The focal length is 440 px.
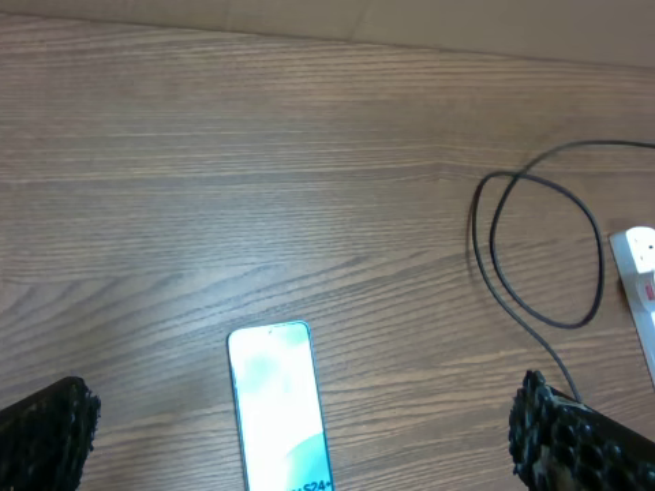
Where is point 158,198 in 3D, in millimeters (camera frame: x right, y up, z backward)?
(-156, 43, -404)

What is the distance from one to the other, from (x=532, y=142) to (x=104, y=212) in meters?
0.520

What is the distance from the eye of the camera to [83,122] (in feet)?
1.300

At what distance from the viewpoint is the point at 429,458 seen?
0.437 meters

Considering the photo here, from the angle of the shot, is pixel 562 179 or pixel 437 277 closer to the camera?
pixel 437 277

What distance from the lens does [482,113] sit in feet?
1.869

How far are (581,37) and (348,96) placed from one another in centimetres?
34.5

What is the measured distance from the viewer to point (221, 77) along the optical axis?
455 millimetres

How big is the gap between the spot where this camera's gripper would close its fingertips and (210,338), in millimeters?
316

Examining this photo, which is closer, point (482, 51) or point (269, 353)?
point (269, 353)

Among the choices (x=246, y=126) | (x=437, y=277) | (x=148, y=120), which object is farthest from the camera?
(x=437, y=277)

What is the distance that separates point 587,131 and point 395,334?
426 millimetres

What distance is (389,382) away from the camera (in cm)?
44.1

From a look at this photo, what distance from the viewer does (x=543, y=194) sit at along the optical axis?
573 millimetres

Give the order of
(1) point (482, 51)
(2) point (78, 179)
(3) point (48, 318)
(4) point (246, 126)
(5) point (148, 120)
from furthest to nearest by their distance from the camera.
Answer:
(1) point (482, 51) > (4) point (246, 126) > (5) point (148, 120) > (2) point (78, 179) > (3) point (48, 318)

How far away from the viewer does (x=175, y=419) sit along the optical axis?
366 mm

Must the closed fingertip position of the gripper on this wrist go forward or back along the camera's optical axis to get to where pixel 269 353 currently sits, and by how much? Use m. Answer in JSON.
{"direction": "forward", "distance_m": 0.304}

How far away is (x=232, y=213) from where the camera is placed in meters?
0.425

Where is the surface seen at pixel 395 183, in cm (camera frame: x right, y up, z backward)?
(7.5, 6.9, -49.8)

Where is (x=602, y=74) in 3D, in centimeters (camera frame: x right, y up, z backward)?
(41.0, 25.6, -67.4)

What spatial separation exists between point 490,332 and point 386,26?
1.200 ft

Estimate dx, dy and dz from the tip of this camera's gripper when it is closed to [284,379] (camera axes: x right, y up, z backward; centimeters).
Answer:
(-3.4, -8.8, -30.4)

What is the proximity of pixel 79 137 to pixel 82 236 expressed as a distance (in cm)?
9.4

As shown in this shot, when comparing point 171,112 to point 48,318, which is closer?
point 48,318

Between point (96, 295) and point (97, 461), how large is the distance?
0.434ft

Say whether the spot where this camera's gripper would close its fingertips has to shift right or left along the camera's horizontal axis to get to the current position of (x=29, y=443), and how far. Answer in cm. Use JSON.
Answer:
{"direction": "left", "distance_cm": 4.6}

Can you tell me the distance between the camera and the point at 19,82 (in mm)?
384
